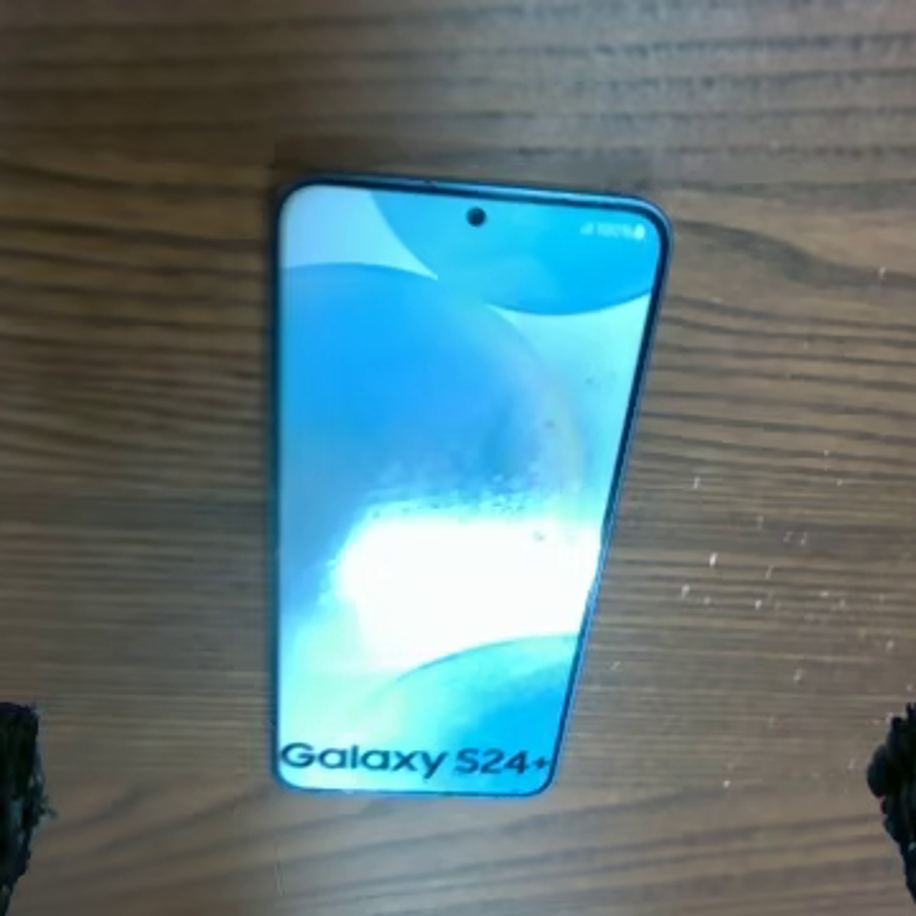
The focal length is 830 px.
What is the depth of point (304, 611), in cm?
19.2
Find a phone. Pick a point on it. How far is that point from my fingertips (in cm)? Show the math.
Where the fingertips would meet: pixel (431, 752), depth: about 9.5 cm
Phone: pixel (469, 293), depth: about 15.8 cm
Forward = object depth - fingertip depth = 15.8 - 9.5 = 6.3 cm
Right of the fingertips: about 0.7 cm
Down from the fingertips: about -6.5 cm
Straight-line distance = sqrt(forward^2 + right^2 + down^2) = sqrt(6.3^2 + 0.7^2 + (-6.5)^2) = 9.1 cm
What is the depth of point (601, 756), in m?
0.230
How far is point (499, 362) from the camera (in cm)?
16.5
